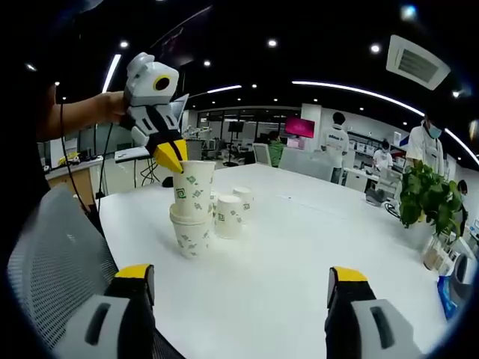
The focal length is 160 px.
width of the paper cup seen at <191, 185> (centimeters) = 5.6
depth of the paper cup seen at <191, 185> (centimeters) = 21.3
